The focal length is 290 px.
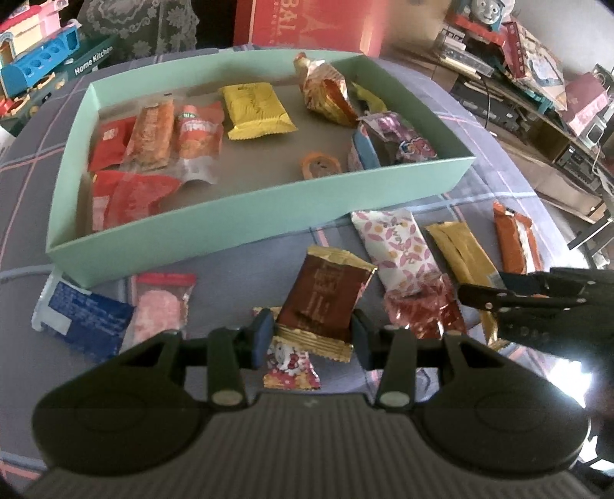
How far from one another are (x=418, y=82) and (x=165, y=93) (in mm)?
477

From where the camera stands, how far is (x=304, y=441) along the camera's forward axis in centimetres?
4.6

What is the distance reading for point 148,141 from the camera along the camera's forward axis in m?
0.213

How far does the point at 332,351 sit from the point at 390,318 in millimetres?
76

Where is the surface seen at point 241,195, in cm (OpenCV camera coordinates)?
(-4.1, -3.0, 16.8)

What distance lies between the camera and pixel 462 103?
0.829 m

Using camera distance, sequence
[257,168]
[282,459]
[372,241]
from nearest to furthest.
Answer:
[282,459] < [372,241] < [257,168]

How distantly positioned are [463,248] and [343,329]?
0.522 ft

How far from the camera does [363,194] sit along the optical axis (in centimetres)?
22.6

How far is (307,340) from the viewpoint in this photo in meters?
0.142

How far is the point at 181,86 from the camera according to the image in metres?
0.287

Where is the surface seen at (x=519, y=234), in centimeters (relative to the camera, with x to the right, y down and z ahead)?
(23.6, -1.3, 25.8)

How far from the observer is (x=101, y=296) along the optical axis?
16.3cm

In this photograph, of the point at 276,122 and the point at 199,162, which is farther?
the point at 276,122

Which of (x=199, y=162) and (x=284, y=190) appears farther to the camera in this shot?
(x=199, y=162)

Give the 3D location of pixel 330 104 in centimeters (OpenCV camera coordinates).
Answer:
(2.2, -15.2, 27.9)

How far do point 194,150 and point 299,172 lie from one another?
0.101 metres

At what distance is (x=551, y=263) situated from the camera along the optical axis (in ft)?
0.915

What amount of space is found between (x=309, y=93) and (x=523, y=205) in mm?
338

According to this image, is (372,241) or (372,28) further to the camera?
(372,28)

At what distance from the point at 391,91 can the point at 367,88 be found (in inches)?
2.00

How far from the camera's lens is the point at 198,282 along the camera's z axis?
19.1 centimetres

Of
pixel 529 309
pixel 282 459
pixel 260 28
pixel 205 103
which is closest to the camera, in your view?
pixel 282 459
